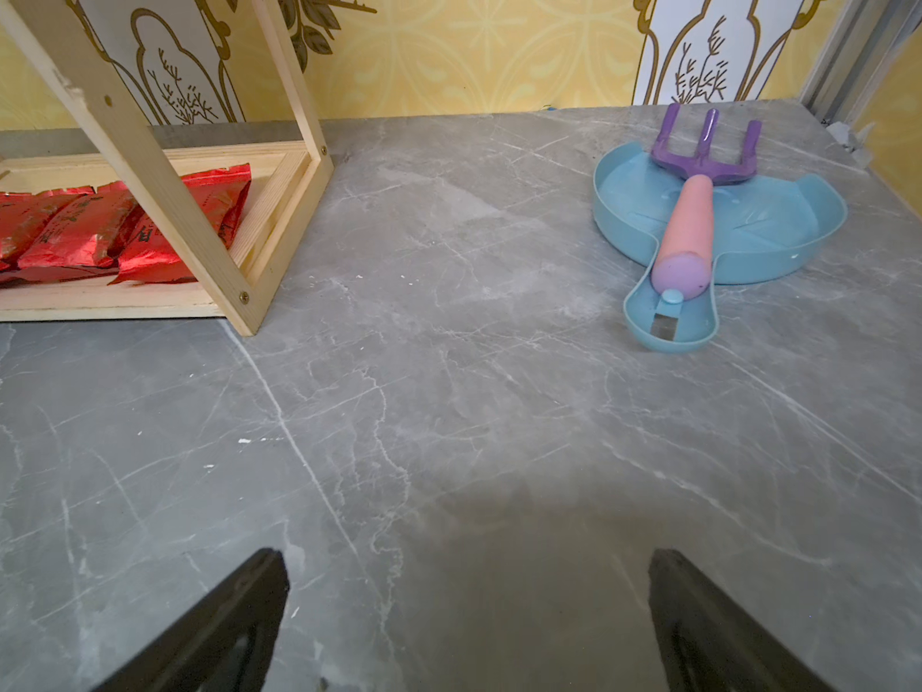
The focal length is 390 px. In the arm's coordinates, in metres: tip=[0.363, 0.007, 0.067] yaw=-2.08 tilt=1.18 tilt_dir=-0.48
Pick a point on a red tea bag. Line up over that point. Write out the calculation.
Red tea bag: at (151, 263)
Spot straight below the gripper: (473, 616)
Error right in the image ≈ -0.189 m
Error up in the image ≈ 0.159 m
Image right, in the arm's axes = (cos(yaw), sin(yaw)) = (cos(-2.08), sin(-2.08)) = (-0.487, -0.873)
Image up, in the arm's axes = (-sin(yaw), cos(yaw)) = (0.873, -0.487)
Move = error right × image right + error up × image up = -0.189 × (-0.487, -0.873) + 0.159 × (0.873, -0.487) = (0.231, 0.088) m
Goal = tip + move = (0.363, 0.007) + (0.231, 0.088) = (0.594, 0.095) m
Distance to move = √(0.231² + 0.088²) = 0.247 m
Lined up to begin with (within 0.02 m)? 0.247 ≥ 0.02, so no
